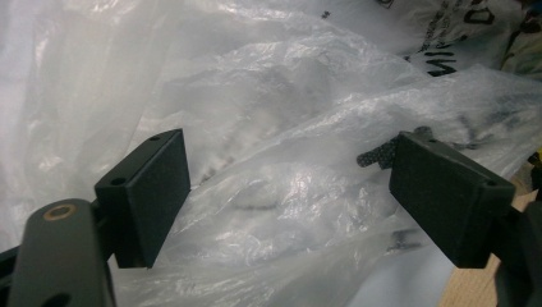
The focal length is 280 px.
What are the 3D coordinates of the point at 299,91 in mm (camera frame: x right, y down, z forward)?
(13, -28, 124)

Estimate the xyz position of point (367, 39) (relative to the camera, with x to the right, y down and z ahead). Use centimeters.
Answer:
(4.8, -5.7, 13.6)

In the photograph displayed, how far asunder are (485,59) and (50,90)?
20.4 centimetres

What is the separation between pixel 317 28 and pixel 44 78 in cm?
11.8

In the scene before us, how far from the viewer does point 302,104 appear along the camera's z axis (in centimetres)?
12.5

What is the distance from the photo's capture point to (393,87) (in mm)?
120

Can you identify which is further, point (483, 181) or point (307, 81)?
point (307, 81)

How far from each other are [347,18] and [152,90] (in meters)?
0.103

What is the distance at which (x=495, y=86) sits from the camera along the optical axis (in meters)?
0.117

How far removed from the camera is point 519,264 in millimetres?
63

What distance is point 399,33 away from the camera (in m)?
0.146

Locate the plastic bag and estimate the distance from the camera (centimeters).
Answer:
(269, 115), 12.6 centimeters

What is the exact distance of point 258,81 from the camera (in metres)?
0.123

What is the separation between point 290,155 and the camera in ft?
0.395

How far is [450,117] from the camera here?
4.50 inches

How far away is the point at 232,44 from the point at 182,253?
0.093 metres

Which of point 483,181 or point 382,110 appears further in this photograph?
point 382,110
